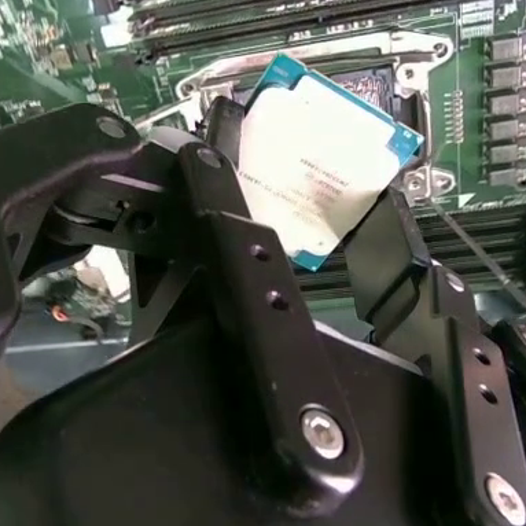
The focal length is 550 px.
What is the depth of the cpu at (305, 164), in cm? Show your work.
Physical size ≈ 4.4 cm
Edge pixels: (242, 123), (370, 207)
Apparent size = √((370 − 242)² + (207 − 123)²) = 153 px
Depth = focal length × physical size ÷ apparent size = 550 × 4.4 ÷ 153 = 15.8 cm
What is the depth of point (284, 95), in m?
0.141
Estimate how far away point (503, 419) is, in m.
0.084
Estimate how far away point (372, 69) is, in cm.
19.8
